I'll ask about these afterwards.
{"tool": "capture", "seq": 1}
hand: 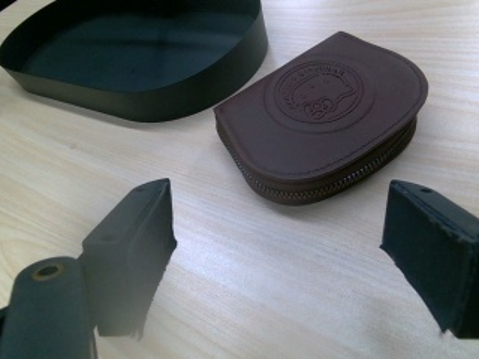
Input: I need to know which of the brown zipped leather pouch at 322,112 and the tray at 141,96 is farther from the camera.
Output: The tray.
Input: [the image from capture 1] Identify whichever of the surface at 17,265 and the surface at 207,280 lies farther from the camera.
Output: The surface at 17,265.
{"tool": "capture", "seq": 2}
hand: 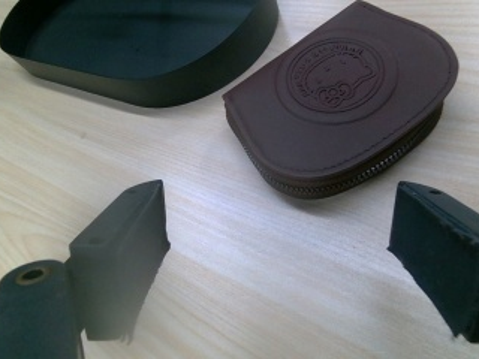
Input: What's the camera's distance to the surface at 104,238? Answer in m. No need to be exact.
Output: 0.07 m.
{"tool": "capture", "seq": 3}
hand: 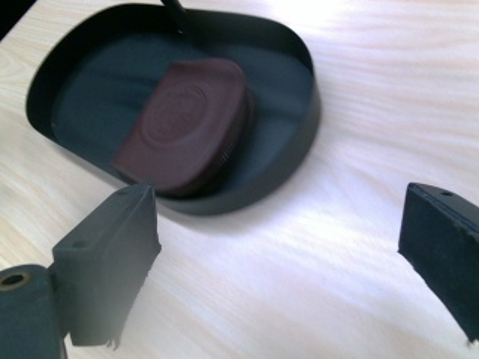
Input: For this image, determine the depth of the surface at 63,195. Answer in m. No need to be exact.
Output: 0.28 m.
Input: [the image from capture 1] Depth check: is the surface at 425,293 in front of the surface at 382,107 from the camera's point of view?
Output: Yes.
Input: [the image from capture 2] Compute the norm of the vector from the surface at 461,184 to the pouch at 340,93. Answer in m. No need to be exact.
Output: 0.07 m.
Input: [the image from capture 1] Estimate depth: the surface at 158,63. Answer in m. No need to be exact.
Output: 0.29 m.
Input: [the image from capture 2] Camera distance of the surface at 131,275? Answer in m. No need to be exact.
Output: 0.07 m.
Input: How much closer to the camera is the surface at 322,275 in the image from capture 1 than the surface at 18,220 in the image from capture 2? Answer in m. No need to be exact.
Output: 0.08 m.
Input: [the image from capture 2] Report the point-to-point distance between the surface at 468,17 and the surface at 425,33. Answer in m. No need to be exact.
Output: 0.06 m.
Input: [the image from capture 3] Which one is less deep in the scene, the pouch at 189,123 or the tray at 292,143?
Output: The tray.
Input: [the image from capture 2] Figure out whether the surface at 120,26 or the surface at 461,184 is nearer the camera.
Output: The surface at 461,184.
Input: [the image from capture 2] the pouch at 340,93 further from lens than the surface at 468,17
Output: No.
